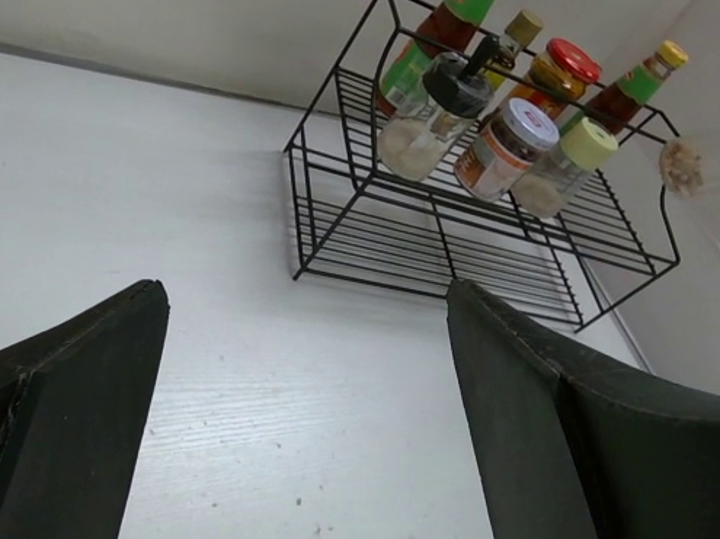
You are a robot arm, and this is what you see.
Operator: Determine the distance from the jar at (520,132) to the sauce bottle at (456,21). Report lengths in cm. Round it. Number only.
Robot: 12
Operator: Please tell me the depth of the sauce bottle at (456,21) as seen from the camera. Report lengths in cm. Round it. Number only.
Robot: 53
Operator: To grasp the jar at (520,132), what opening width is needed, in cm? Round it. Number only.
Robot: 6
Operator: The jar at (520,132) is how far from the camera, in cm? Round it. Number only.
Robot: 53
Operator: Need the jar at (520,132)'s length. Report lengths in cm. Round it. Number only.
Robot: 10
